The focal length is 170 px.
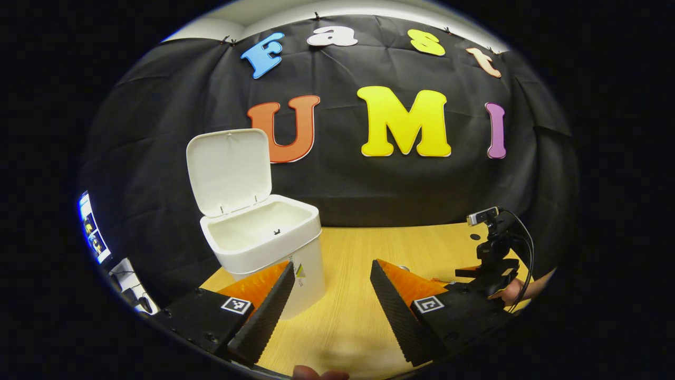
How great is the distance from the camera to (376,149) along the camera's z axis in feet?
1.856

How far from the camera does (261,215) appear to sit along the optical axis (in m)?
0.384

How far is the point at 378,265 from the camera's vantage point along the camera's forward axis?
0.432ft

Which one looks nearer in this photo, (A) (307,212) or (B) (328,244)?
(A) (307,212)

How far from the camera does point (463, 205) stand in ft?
1.932

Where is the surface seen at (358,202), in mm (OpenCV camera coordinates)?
(85, 34, 646)

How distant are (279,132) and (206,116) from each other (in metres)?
0.472

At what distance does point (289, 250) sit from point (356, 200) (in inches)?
16.78

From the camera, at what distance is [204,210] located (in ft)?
0.902

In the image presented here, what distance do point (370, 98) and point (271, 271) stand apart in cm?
62.8

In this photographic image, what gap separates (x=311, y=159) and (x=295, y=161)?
67mm

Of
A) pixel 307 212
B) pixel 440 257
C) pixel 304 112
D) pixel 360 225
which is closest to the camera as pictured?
pixel 307 212

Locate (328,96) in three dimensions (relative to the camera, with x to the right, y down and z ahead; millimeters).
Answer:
(-28, -415, 526)

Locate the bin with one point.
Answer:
[263,234]

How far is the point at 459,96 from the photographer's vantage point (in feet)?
1.397

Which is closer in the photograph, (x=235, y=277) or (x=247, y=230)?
(x=235, y=277)

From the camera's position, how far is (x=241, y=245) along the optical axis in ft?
1.153

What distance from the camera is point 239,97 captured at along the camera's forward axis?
55.8 cm
